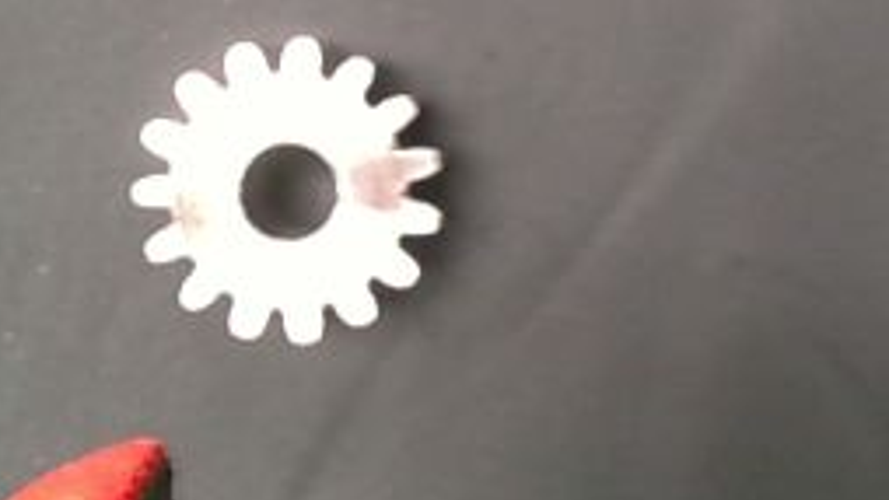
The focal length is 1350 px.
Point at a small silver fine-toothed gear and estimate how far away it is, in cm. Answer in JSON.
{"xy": [267, 110], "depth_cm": 22.7}
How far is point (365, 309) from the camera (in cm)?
22.9
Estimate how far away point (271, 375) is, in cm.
25.5
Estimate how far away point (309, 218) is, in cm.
24.0
